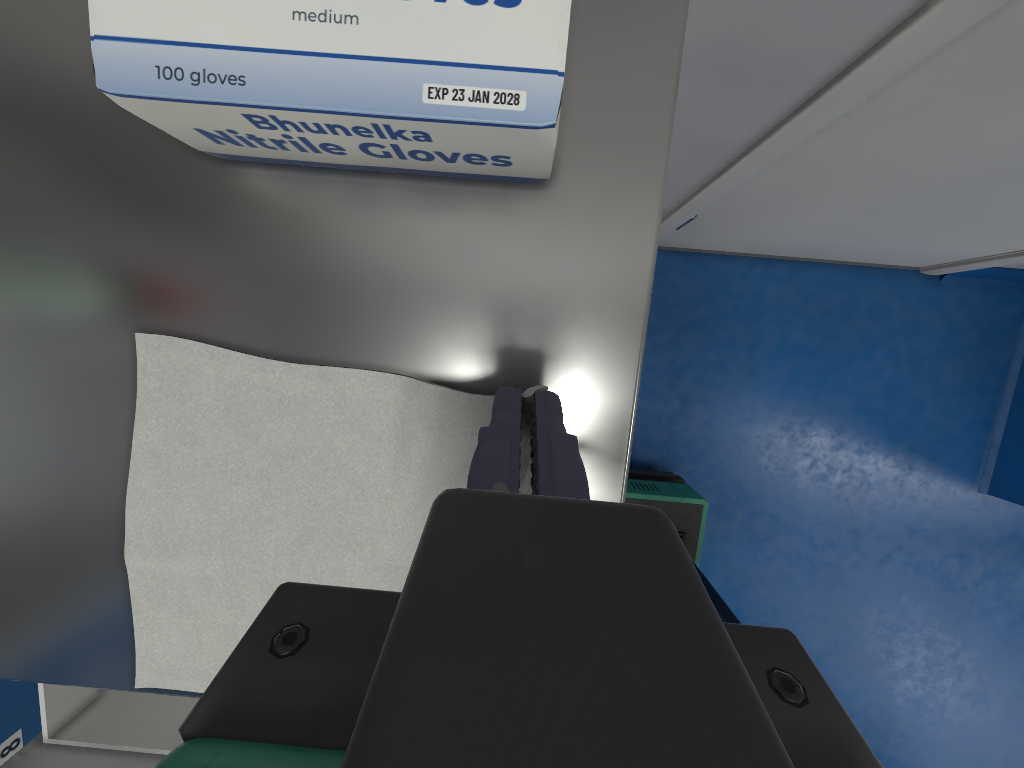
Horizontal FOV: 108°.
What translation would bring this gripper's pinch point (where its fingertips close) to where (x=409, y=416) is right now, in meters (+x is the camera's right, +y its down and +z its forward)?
(-0.073, 0.011, 0.075)

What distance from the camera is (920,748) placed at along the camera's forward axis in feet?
4.23

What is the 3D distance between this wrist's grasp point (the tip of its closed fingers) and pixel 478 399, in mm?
41

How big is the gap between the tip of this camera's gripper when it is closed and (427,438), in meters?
0.10

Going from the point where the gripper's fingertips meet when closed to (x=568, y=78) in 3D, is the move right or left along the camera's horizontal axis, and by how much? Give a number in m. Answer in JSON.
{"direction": "right", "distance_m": 0.027}

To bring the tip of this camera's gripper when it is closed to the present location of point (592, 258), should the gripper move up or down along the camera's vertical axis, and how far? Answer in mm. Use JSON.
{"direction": "up", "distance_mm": 90}

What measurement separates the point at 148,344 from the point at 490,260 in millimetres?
231

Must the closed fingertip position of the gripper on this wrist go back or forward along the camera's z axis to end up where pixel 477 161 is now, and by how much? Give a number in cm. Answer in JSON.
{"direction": "forward", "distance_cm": 3.8}

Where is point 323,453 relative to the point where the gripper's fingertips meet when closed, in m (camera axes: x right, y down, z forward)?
(-0.134, 0.037, 0.086)

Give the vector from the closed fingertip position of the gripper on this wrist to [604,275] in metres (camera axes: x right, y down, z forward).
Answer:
(0.052, -0.079, 0.070)

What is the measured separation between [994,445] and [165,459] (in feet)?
6.34

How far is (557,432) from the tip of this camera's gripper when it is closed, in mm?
41

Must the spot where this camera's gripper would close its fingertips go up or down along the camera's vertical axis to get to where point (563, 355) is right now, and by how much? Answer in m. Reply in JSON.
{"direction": "up", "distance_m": 0.029}

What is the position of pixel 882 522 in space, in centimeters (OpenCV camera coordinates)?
(117.6, 44.0, 118.8)

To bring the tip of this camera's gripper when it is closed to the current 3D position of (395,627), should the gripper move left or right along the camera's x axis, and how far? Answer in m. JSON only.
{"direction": "left", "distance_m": 0.017}

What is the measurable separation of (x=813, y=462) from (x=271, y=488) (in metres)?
1.44

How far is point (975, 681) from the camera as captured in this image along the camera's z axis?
4.109 feet

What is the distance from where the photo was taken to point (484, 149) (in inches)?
7.57

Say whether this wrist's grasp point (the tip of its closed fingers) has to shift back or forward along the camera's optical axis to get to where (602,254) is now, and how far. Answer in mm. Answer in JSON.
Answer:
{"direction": "forward", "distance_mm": 69}

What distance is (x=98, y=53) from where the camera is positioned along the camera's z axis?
167 millimetres
